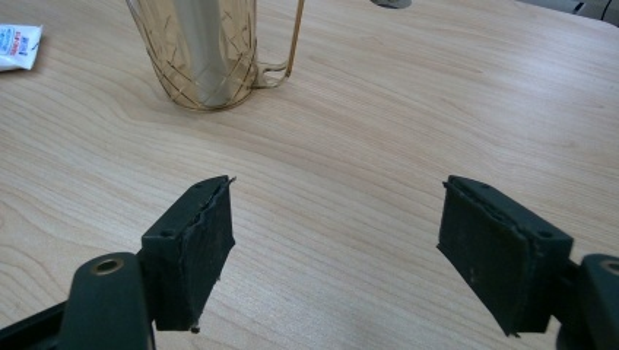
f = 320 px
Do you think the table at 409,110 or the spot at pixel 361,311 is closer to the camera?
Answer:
spot at pixel 361,311
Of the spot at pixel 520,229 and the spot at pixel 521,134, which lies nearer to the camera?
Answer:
spot at pixel 520,229
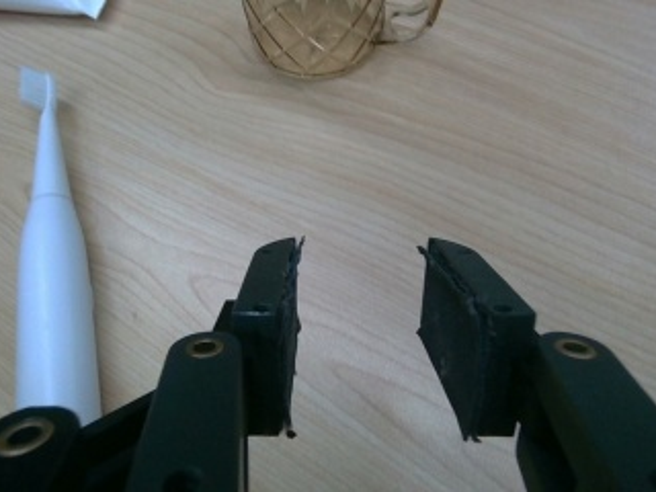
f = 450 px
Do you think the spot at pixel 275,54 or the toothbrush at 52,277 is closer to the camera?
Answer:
toothbrush at 52,277
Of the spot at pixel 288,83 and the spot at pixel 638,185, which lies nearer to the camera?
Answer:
spot at pixel 638,185
